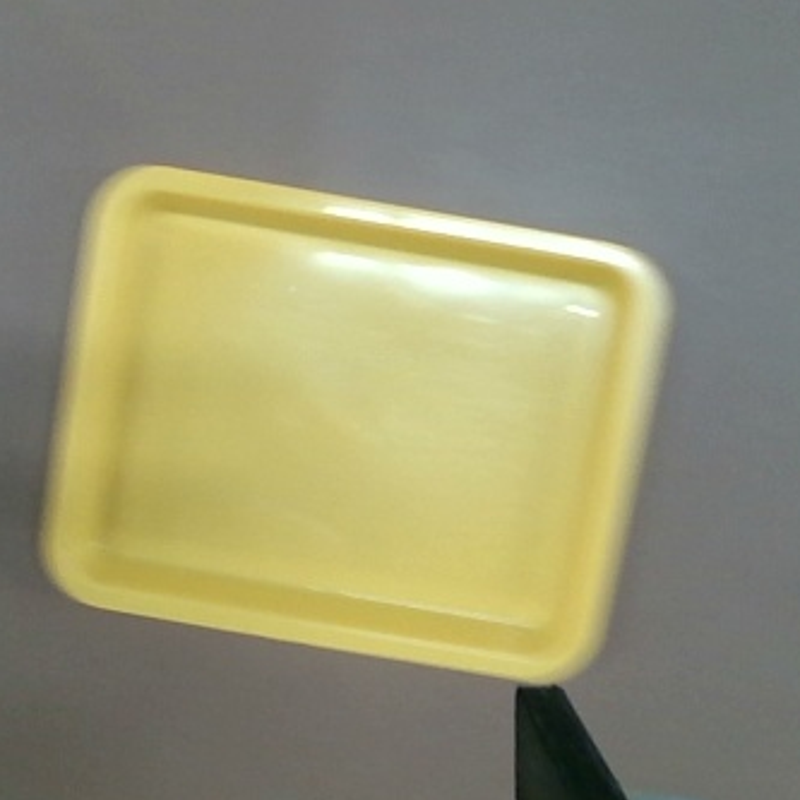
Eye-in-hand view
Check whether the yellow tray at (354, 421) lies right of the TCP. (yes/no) yes
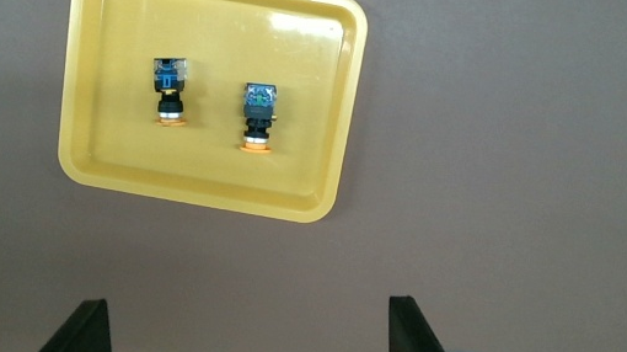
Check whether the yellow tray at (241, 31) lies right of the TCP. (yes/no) no
